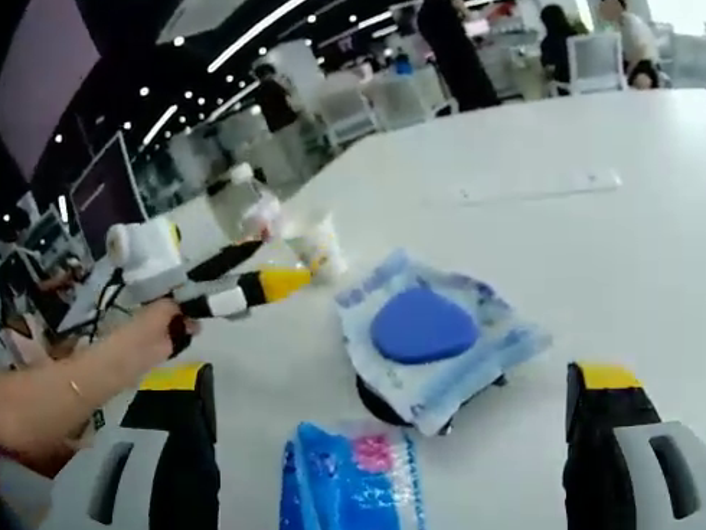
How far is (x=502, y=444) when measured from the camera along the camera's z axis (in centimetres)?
15.7

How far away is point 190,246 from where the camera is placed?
5.758 feet

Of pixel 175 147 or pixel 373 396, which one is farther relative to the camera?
pixel 175 147

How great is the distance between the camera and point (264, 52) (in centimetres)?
417.4

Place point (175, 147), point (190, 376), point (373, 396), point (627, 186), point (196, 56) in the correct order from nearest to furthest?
point (190, 376) → point (373, 396) → point (627, 186) → point (196, 56) → point (175, 147)

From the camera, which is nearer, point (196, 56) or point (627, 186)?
point (627, 186)

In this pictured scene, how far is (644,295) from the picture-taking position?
166 millimetres

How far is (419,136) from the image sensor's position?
803 millimetres

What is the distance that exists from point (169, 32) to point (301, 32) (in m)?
3.011

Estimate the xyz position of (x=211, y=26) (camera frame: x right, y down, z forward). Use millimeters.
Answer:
(-1762, -2653, 2445)

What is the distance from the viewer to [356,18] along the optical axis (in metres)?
4.112

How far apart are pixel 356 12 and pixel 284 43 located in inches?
55.94

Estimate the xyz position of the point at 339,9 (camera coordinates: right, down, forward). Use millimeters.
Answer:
(-394, -4466, 4006)

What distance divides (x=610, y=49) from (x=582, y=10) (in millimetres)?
3216

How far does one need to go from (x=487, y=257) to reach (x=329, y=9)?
5.654 m

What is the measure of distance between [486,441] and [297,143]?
4.123 m

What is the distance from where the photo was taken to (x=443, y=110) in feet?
6.642

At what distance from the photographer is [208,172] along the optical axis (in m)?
4.659

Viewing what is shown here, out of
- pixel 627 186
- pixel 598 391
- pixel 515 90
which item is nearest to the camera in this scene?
pixel 598 391

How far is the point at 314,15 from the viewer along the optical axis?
3897mm

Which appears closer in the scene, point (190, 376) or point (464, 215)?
point (190, 376)

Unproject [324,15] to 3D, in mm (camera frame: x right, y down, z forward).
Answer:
(-646, -4355, 4055)

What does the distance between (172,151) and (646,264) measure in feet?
18.856
